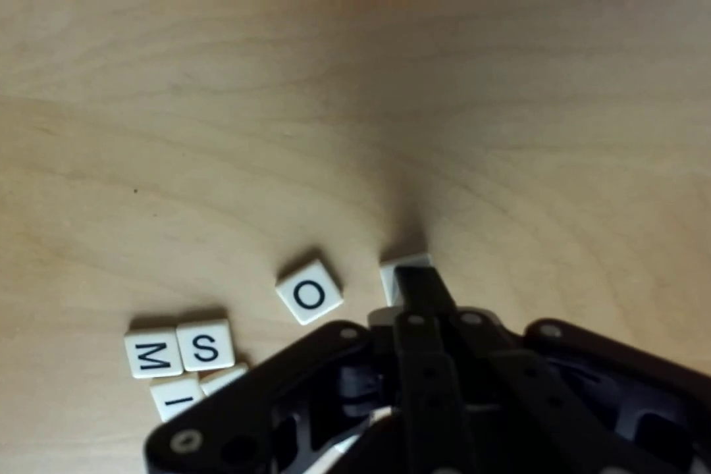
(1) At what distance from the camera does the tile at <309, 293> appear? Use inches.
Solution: Roughly 6.8 in.
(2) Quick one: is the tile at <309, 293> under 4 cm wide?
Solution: Yes
